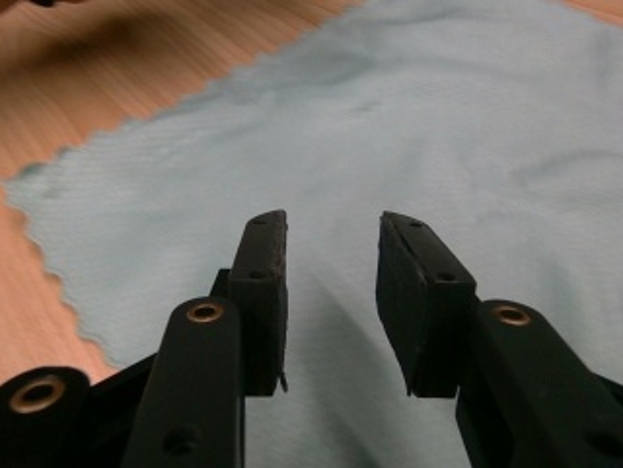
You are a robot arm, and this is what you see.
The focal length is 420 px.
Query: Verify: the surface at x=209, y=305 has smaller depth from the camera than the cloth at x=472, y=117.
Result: yep
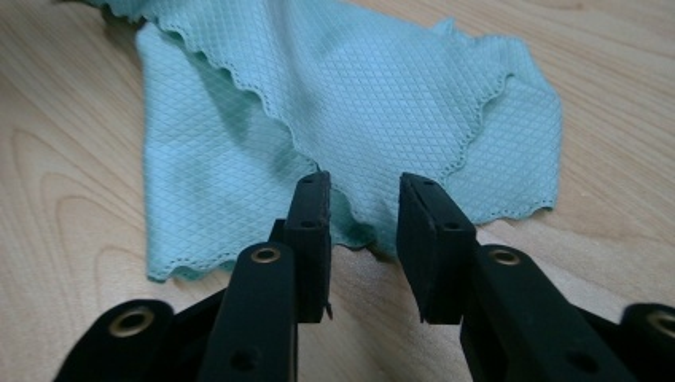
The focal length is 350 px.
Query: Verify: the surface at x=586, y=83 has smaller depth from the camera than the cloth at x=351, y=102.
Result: nope
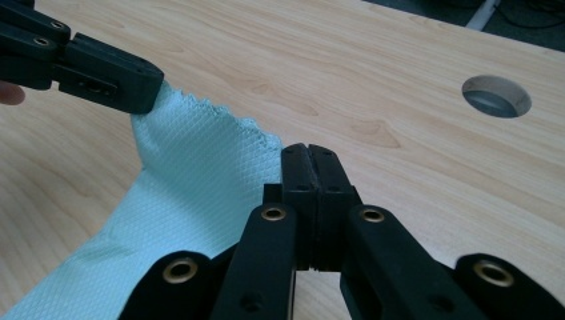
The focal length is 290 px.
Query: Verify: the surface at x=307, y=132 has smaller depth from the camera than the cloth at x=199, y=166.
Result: nope
